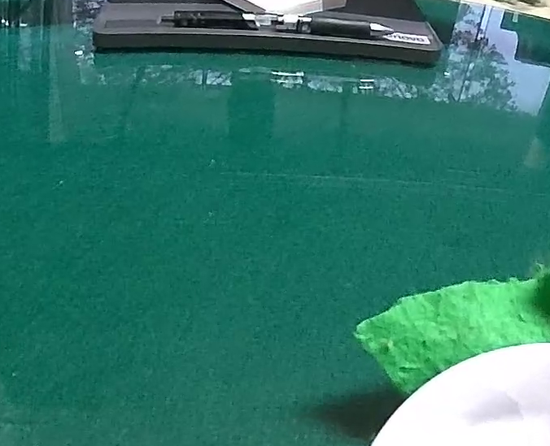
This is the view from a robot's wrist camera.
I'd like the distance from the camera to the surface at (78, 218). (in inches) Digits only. 9.1
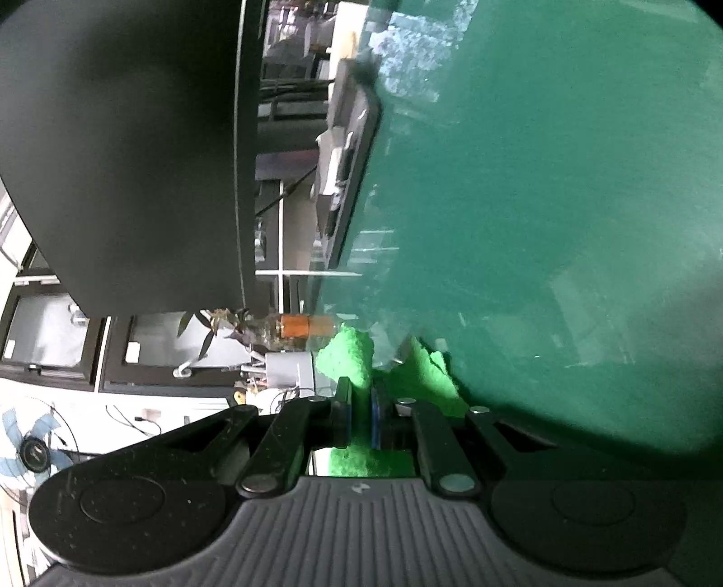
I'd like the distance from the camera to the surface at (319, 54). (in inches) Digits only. 98.3
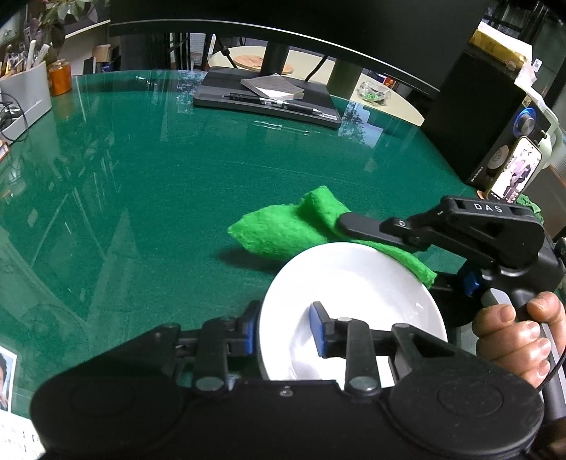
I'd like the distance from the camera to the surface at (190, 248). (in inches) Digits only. 7.2
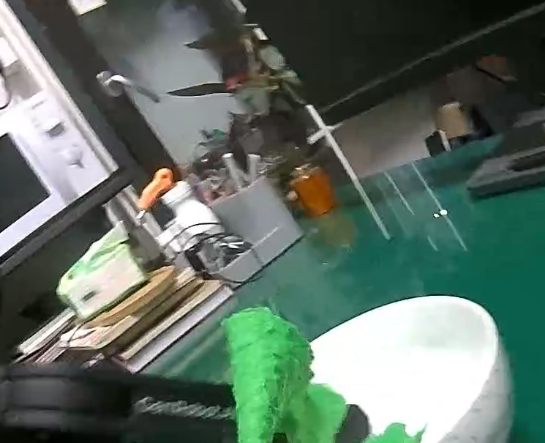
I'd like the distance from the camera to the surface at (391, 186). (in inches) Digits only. 25.6
